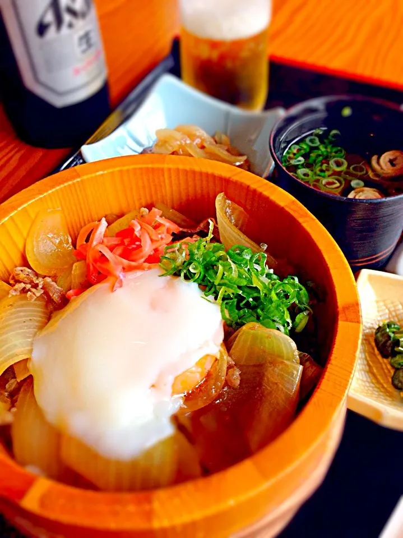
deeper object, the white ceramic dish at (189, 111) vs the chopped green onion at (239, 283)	the white ceramic dish
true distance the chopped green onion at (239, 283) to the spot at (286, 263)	4.2 cm
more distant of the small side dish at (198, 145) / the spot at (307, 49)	the spot at (307, 49)
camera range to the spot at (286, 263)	38.1 cm
